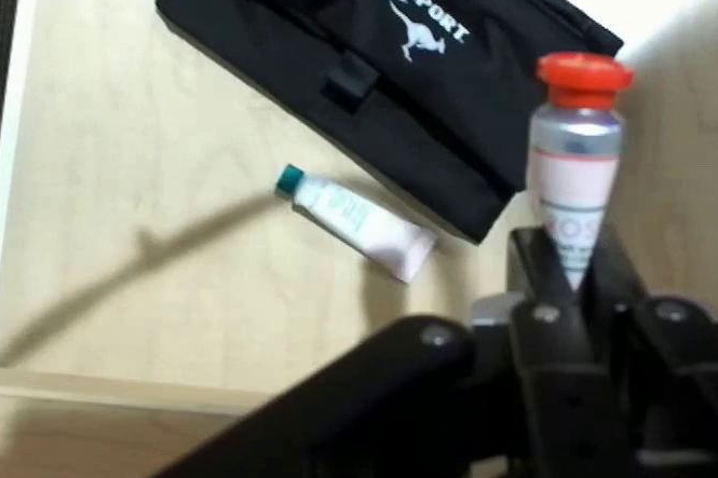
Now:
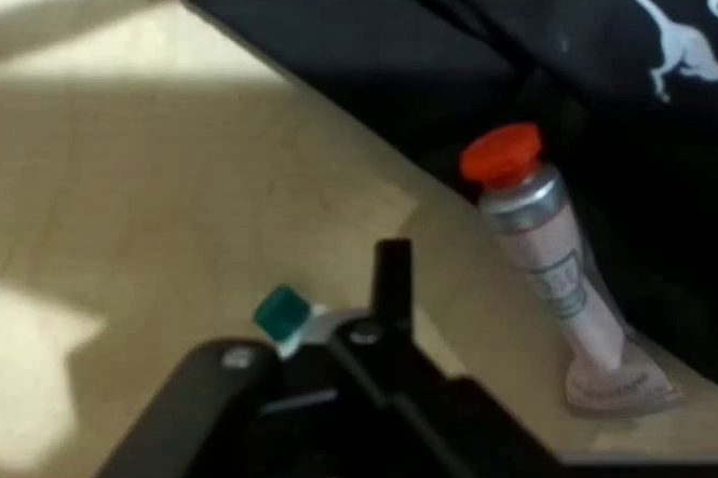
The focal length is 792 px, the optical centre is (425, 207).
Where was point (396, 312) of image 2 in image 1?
on the gripper
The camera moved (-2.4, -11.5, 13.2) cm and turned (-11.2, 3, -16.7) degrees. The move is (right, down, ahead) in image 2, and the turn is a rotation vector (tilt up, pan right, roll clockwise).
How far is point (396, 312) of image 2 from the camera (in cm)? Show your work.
Match in image 1: it moves with the camera, so can't triangulate
Depth by eye: about 13.2 cm
